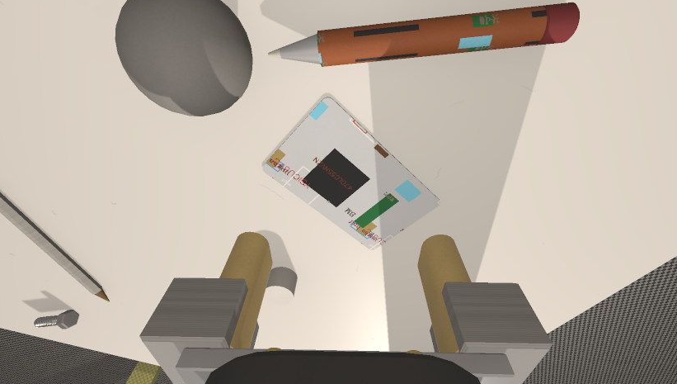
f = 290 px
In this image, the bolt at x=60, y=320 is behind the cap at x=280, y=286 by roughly 0.05 m.
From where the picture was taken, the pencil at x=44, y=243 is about 0.19 m away.
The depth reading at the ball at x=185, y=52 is 0.09 m.
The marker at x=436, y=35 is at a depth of 0.11 m.
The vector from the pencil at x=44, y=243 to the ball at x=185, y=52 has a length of 0.19 m.
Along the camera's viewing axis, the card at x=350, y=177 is 0.16 m out.
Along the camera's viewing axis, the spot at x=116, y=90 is 0.14 m out.
